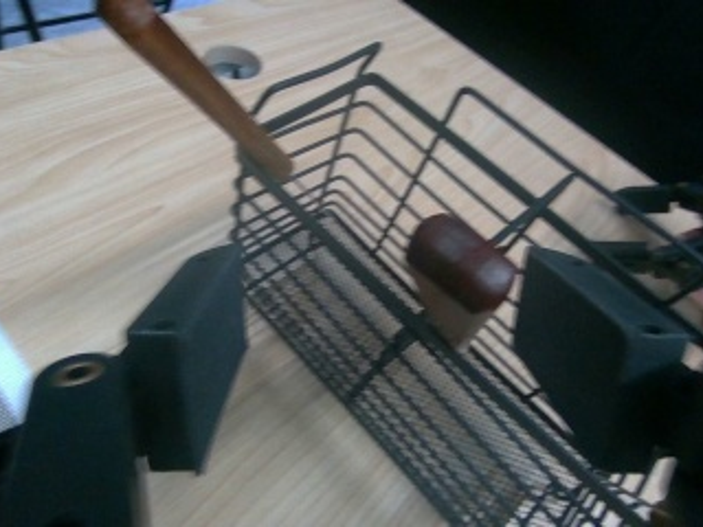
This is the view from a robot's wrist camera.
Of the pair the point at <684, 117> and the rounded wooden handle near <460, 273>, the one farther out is the point at <684, 117>.
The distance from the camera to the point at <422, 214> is 36.3 centimetres.
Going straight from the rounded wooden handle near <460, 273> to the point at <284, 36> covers 44.8 centimetres.
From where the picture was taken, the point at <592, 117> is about 118.9 centimetres away.
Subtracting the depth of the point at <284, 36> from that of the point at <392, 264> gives -12.8 centimetres.
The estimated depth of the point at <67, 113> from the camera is 33.0 centimetres.
